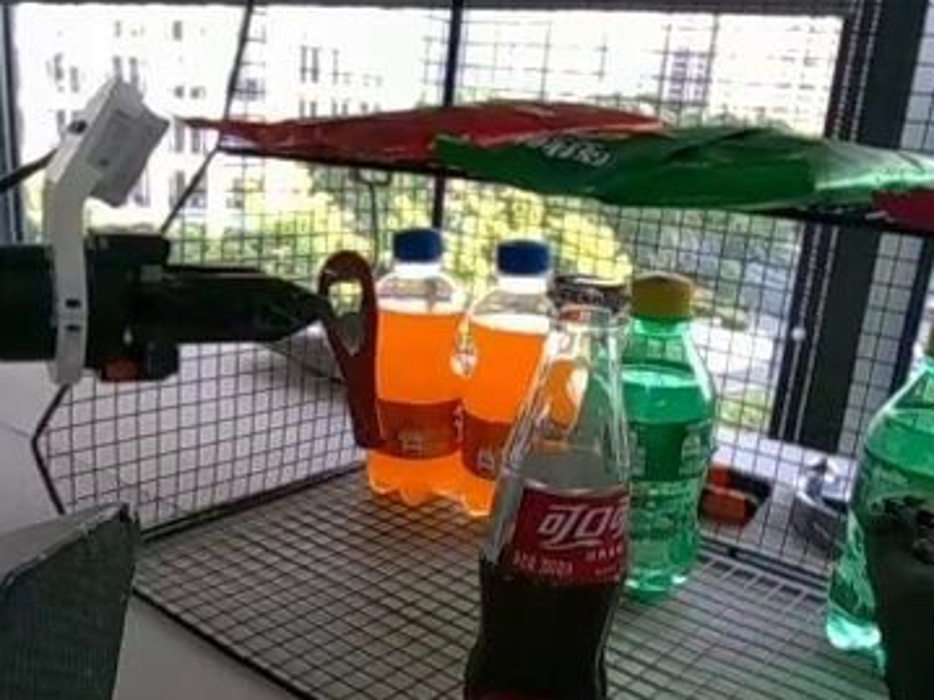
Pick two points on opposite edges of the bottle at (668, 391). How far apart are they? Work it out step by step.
Real span: about 15.3 cm
Endpoints: (665, 274), (673, 583)
Apparent span = sqrt((673 - 665)^2 + (583 - 274)^2) = 309 px
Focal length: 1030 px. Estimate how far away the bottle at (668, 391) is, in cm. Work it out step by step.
Depth = focal length * real span / apparent span = 1030 * 15.3 / 309 = 51.0 cm
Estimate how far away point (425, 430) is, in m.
0.590
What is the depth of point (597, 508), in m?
0.370
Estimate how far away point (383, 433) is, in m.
0.594
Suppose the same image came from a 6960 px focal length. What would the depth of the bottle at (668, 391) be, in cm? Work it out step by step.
Depth = focal length * real span / apparent span = 6960 * 15.3 / 309 = 344.6 cm
